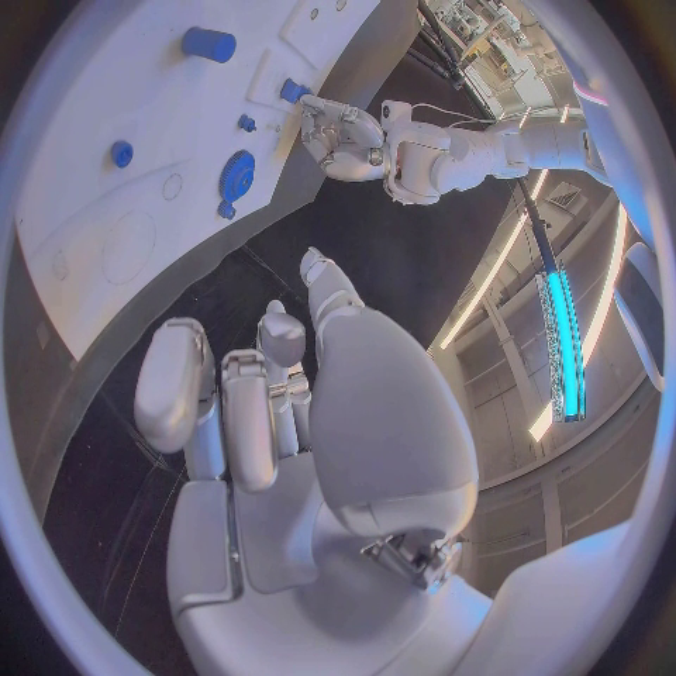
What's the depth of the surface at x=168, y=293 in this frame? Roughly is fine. approximately 20 centimetres
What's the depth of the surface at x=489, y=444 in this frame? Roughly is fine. approximately 184 centimetres
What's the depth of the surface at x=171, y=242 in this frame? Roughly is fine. approximately 16 centimetres
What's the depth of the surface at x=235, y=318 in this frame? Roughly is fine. approximately 70 centimetres
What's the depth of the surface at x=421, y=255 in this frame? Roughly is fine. approximately 105 centimetres
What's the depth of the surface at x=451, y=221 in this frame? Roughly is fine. approximately 97 centimetres
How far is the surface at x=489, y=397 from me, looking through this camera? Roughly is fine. approximately 205 centimetres
